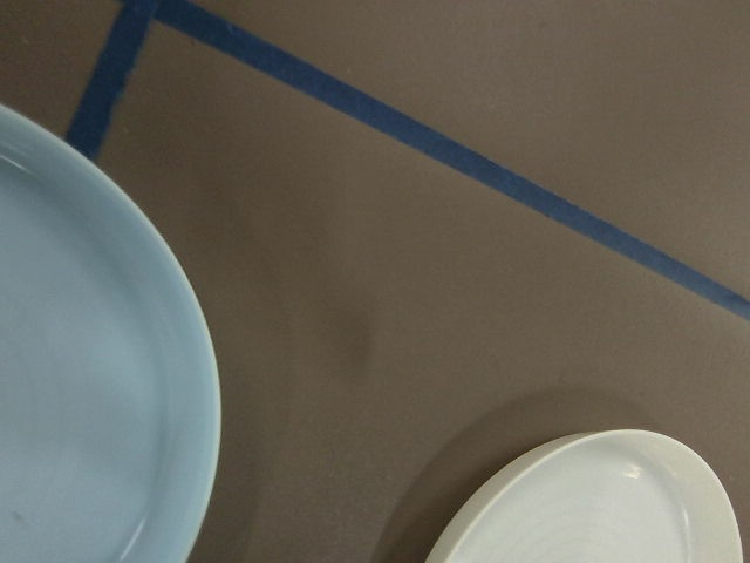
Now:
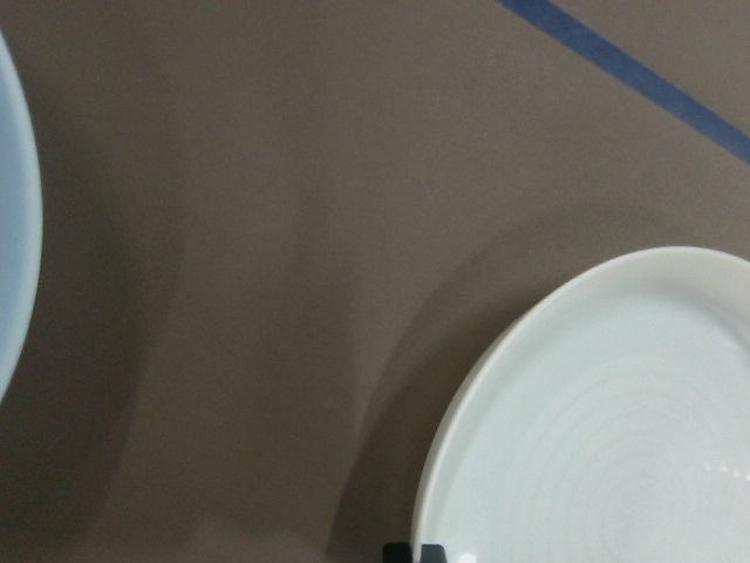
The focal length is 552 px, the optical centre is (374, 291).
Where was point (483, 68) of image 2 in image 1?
[506, 256]
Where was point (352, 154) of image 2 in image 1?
[408, 332]
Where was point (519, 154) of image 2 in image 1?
[530, 316]
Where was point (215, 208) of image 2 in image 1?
[311, 381]
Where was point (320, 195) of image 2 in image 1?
[384, 365]
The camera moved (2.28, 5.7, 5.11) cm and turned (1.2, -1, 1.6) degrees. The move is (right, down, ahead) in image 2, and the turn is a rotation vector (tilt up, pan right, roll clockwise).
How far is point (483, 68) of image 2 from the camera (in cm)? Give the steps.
In image 1: (506, 256)
Lens distortion: small
Corrected for the turn = (506, 256) rotated by (-1.2, 1, -1.6) degrees = (515, 264)
Disparity in y = 264 - 68 = 196 px
Pixels from centre = 264 - 291 = -27 px
Depth = (focal length × move down - pixels from centre × move ahead) / disparity = (552 × 5.7 - (-27) × 5.11) / 196 = (3146.4 - (-137.97)) / 196 = 3284.37 / 196 = 16.8 cm
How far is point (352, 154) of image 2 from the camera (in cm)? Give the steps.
In image 1: (408, 332)
Lens distortion: small
Corrected for the turn = (408, 332) rotated by (-1.2, 1, -1.6) degrees = (419, 343)
Disparity in y = 343 - 154 = 189 px
Pixels from centre = 343 - 291 = 52 px
Depth = (focal length × move down - pixels from centre × move ahead) / disparity = (552 × 5.7 - 52 × 5.11) / 189 = (3146.4 - 265.72) / 189 = 2880.68 / 189 = 15.2 cm
